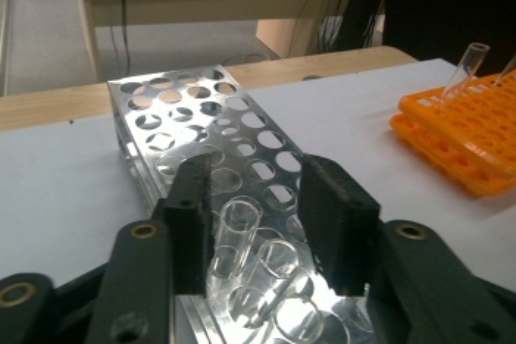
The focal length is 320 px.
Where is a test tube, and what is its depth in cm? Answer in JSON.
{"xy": [477, 49], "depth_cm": 27.1}
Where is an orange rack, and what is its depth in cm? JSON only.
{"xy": [471, 133], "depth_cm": 30.1}
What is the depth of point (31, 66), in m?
1.708
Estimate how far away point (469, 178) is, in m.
0.298
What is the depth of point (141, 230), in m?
0.075
